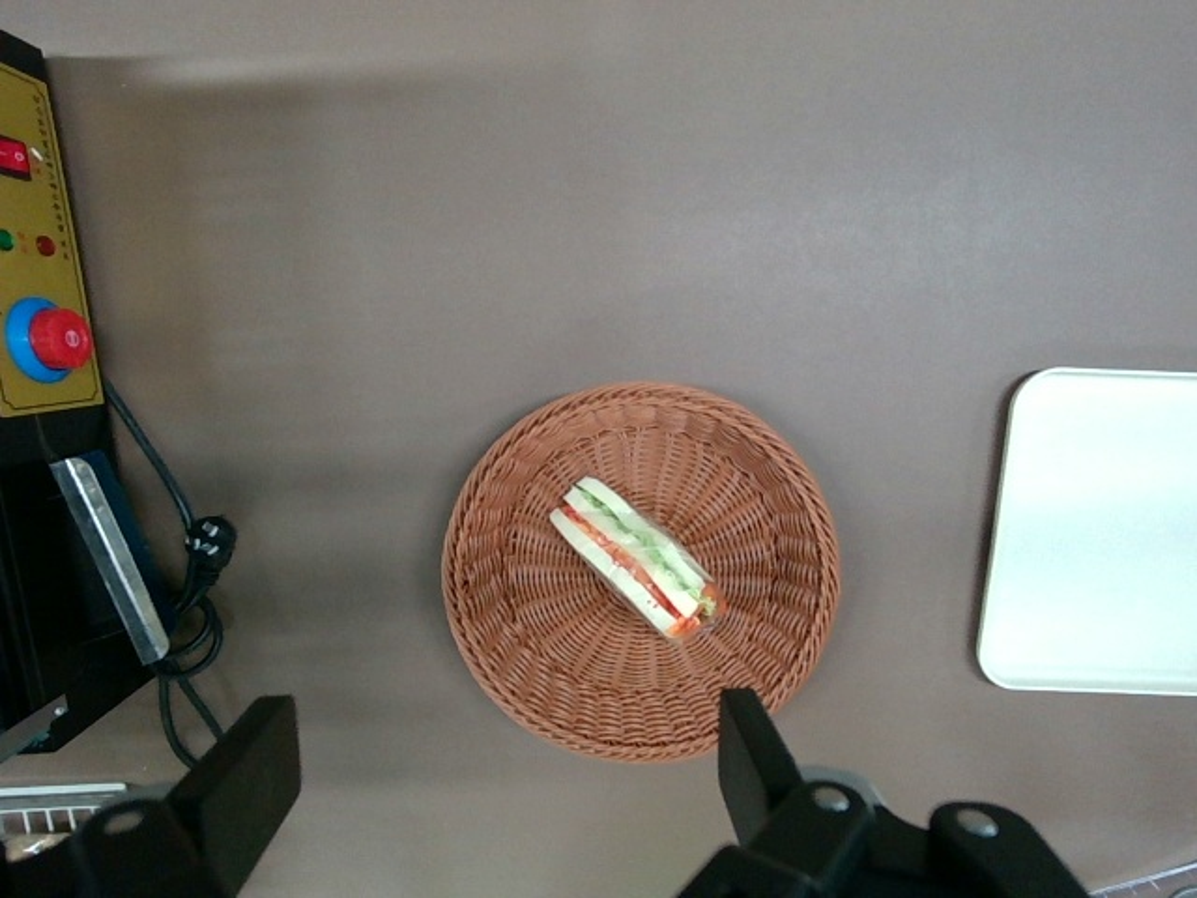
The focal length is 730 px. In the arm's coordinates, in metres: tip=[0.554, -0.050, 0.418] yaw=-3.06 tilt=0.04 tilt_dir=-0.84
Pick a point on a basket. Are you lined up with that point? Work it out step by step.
Basket: at (526, 618)
Spot straight below the gripper: (597, 455)
Offset right in the image ≈ -0.059 m
Offset up in the image ≈ -0.133 m
Image right, in the arm's axes = (cos(yaw), sin(yaw)) = (cos(-3.06), sin(-3.06)) = (-0.997, -0.082)
Image up, in the arm's axes = (-sin(yaw), cos(yaw)) = (0.082, -0.997)
Move = offset right × image right + offset up × image up = -0.059 × (-0.997, -0.082) + (-0.133) × (0.082, -0.997) = (0.048, 0.137) m
Goal = tip + move = (0.554, -0.050) + (0.048, 0.137) = (0.602, 0.087) m
Distance to move = √(0.048² + 0.137²) = 0.145 m
Lined up (within 0.02 m)? 0.145 ≥ 0.02, so no
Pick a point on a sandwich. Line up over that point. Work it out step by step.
Sandwich: at (640, 556)
Spot straight below the gripper: (597, 455)
Offset right in the image ≈ 0.030 m
Offset up in the image ≈ -0.058 m
Image right, in the arm's axes = (cos(yaw), sin(yaw)) = (cos(-3.06), sin(-3.06)) = (-0.997, -0.082)
Image up, in the arm's axes = (-sin(yaw), cos(yaw)) = (0.082, -0.997)
Move = offset right × image right + offset up × image up = 0.030 × (-0.997, -0.082) + (-0.058) × (0.082, -0.997) = (-0.035, 0.055) m
Goal = tip + move = (0.554, -0.050) + (-0.035, 0.055) = (0.519, 0.005) m
Distance to move = √((-0.035)² + 0.055²) = 0.065 m
Already lined up (within 0.02 m)? 0.065 ≥ 0.02, so no
